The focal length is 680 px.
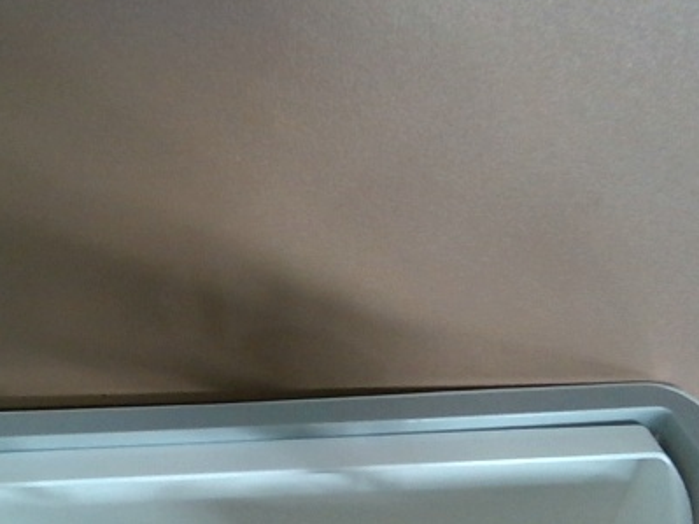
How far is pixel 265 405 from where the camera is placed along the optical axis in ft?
0.620

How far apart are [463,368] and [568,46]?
0.295 ft

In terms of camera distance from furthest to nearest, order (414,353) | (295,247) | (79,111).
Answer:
(414,353)
(295,247)
(79,111)

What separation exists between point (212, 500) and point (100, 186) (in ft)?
0.290

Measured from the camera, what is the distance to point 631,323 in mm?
196

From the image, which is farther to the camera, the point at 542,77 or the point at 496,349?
the point at 496,349

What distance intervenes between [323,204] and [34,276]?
0.250ft

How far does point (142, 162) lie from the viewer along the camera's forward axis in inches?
6.11

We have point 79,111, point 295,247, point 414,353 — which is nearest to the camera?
point 79,111

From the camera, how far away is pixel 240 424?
0.181m

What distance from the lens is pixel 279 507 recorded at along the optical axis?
0.600 ft

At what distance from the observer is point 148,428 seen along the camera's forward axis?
6.98 inches

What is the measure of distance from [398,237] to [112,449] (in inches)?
3.77

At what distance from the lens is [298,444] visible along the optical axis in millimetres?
182

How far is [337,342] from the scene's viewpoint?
18.9 centimetres

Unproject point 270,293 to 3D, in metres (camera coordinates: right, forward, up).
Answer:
(-0.021, 0.178, -0.008)

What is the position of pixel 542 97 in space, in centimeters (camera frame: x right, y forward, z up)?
(4.2, 15.8, 3.6)

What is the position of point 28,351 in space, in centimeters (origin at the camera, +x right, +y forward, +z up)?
(-8.9, 18.0, -2.5)

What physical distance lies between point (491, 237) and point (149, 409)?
0.103m

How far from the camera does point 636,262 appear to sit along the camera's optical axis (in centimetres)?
18.5

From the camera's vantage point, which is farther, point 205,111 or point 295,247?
point 295,247

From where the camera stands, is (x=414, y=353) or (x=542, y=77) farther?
(x=414, y=353)

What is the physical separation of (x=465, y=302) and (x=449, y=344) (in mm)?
14
